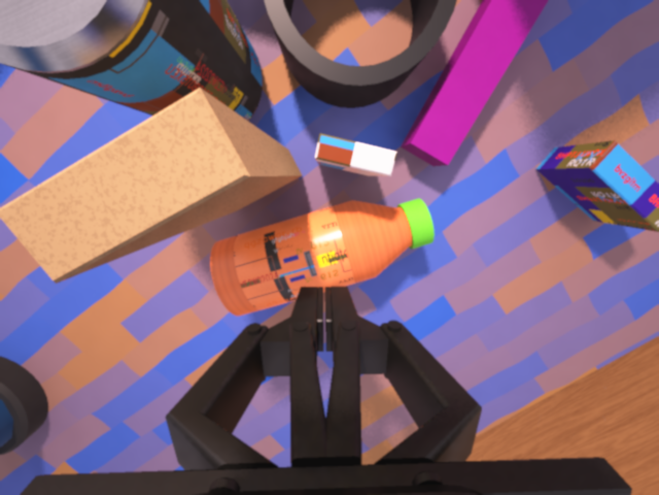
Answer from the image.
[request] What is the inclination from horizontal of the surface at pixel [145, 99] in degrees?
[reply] About 90 deg.
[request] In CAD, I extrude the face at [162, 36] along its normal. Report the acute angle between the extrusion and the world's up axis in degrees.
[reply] About 90 deg.
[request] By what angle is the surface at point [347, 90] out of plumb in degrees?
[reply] About 0 deg.
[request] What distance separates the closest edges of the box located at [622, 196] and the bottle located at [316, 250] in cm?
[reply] About 9.1 centimeters.
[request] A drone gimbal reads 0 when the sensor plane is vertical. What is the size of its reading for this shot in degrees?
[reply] About 75 deg.
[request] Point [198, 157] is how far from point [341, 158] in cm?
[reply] About 7.8 centimeters.
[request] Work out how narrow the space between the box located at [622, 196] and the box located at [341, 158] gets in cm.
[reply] About 11.6 centimeters.
